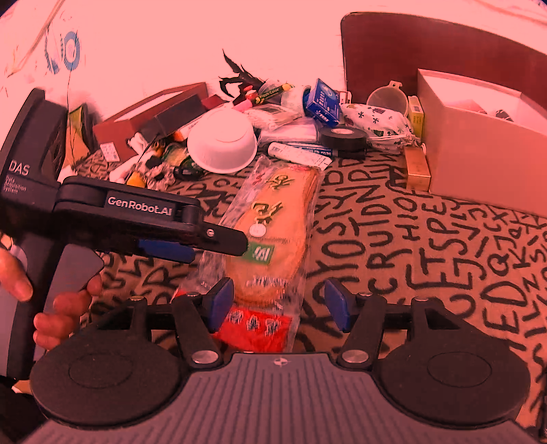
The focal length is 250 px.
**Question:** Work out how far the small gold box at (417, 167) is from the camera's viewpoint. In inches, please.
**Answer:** ~11.6 in

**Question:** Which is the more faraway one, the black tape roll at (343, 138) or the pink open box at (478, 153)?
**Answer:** the black tape roll

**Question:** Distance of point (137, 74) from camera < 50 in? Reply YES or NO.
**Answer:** YES

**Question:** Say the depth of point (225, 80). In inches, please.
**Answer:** ~20.1 in

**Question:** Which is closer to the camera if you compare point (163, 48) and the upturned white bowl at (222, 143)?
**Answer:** the upturned white bowl at (222, 143)

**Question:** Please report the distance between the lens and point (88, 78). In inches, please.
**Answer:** ~28.5 in

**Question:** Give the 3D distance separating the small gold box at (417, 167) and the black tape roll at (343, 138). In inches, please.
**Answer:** ~4.6 in

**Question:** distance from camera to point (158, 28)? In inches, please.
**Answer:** ~21.0 in

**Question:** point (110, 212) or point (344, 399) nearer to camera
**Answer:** point (344, 399)

